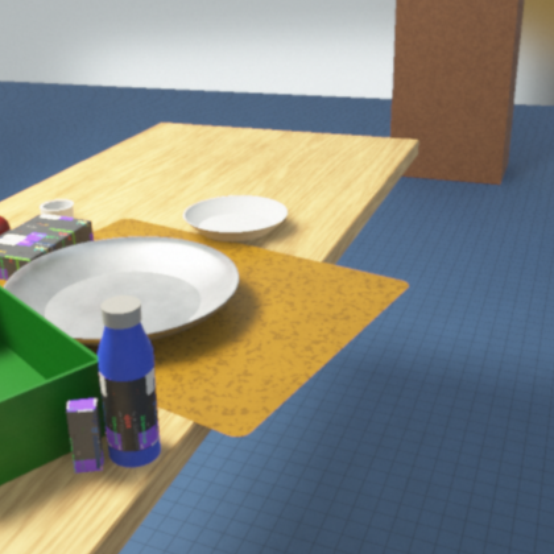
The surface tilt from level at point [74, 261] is 33°.
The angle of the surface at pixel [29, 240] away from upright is 90°.
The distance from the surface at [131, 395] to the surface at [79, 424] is 1.8 inches.
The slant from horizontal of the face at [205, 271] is 28°.
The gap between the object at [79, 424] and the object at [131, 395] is 0.2 inches.
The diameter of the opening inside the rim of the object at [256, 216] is 5.5 inches.
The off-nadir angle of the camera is 65°.
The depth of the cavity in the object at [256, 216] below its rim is 0.8 inches.
